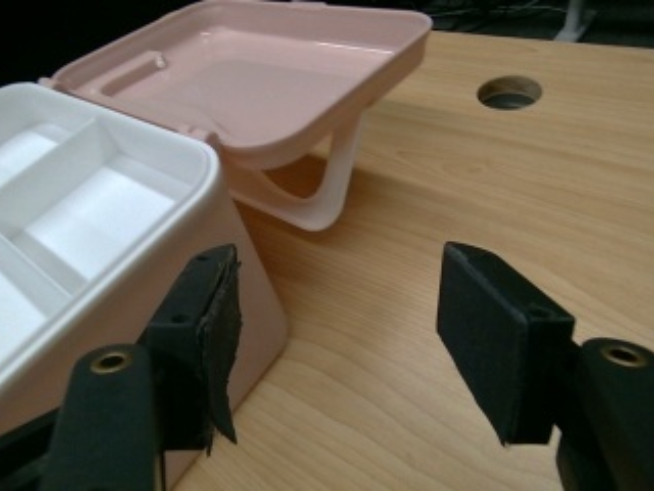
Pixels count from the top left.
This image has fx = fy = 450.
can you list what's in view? open pink and white box, wooden table with a hole, black gripper fingers
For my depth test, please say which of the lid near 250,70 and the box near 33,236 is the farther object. The lid
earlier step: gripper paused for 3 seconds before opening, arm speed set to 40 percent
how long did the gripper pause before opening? it paused for 3 seconds.
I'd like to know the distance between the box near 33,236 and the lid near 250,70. 18.4 centimetres
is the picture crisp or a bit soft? a bit soft and grainy
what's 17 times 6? 102
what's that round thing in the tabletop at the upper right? a hole in the table
